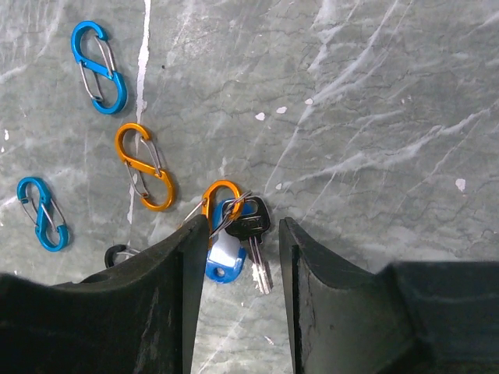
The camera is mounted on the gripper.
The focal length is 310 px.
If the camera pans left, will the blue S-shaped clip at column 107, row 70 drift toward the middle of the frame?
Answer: yes
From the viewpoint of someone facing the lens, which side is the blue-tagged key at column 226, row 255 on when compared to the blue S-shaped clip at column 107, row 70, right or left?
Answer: left
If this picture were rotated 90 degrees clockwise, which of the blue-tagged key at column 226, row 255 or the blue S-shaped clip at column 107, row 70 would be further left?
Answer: the blue-tagged key
